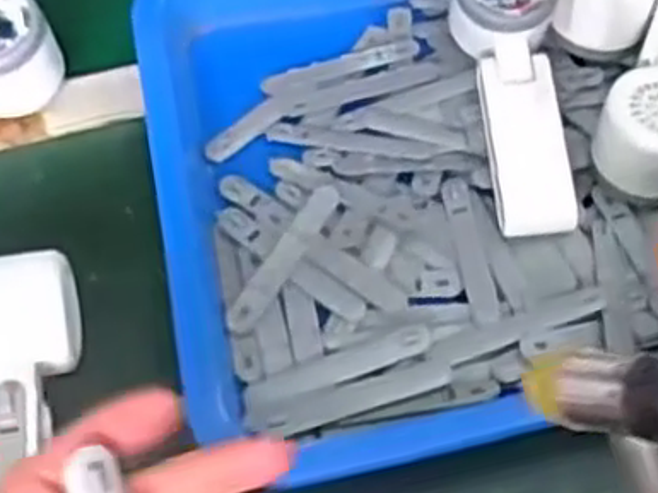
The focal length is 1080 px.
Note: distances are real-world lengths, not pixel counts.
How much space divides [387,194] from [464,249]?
5.4cm

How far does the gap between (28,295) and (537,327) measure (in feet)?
0.792

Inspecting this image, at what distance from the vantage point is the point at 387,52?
2.116 feet

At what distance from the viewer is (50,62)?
0.622 metres

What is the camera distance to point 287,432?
0.525 meters

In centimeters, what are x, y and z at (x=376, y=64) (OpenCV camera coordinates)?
(2.9, -10.9, 64.1)

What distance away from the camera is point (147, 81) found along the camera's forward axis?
603 mm

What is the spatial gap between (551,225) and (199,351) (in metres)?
0.192

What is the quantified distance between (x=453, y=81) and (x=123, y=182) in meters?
0.199

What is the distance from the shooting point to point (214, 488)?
33.8 cm

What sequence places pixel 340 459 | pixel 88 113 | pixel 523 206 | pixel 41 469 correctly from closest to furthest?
pixel 41 469 → pixel 340 459 → pixel 523 206 → pixel 88 113

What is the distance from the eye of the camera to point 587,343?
0.523 m

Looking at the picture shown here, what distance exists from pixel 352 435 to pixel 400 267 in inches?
3.81

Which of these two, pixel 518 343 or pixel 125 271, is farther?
pixel 125 271

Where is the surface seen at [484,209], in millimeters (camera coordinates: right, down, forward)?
(85, -20, 584)

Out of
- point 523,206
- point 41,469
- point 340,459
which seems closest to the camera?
point 41,469

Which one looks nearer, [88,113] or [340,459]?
[340,459]

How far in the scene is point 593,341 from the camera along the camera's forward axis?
0.524 m

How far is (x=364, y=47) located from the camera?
2.139 ft

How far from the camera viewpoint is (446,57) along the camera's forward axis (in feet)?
2.126

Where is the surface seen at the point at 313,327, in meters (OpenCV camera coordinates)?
(-0.007, 0.041, 0.552)

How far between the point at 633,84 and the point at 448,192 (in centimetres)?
11.6
